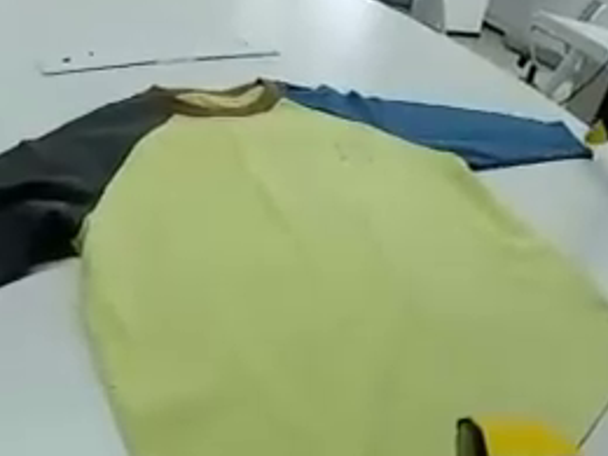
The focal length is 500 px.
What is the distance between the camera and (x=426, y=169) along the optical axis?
1.425ft

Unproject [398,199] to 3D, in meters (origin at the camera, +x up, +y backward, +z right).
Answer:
(0.022, -0.386, 0.075)

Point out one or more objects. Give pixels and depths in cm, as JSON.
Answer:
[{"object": "thin pale strip", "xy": [157, 57], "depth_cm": 52.7}, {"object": "blue sleeve", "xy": [450, 125], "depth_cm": 53.4}]

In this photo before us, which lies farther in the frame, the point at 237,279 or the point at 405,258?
the point at 405,258

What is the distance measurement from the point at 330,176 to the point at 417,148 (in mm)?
120

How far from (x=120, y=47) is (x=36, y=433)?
48.5 centimetres

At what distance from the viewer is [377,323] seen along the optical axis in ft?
0.922

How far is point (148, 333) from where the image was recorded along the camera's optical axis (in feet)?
0.782

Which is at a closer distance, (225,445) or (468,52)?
(225,445)

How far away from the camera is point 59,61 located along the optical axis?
48.0 centimetres

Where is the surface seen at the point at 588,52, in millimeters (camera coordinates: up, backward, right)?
(755, -1879, 1338)

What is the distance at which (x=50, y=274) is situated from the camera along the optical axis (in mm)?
252

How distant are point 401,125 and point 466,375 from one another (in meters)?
0.299

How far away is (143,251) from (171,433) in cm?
11.8

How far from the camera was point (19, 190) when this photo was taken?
0.927 ft

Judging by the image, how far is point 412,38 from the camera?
2.715 feet

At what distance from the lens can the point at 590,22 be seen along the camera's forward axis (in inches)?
105.20

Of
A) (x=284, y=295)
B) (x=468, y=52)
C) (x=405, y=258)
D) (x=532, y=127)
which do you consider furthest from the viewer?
(x=468, y=52)
